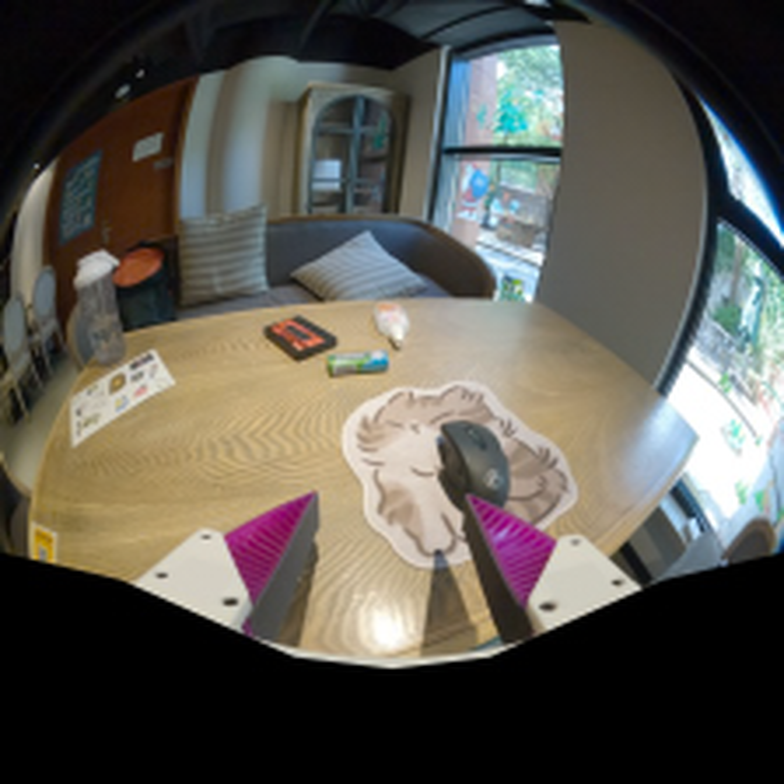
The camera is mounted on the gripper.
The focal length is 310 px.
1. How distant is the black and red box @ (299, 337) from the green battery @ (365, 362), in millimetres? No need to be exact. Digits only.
132
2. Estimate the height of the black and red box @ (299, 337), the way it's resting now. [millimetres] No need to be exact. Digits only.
18
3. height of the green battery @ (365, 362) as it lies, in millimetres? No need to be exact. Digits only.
23
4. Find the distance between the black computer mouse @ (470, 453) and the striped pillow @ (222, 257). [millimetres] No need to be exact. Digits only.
1346
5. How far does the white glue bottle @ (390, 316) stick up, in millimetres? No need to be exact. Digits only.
24
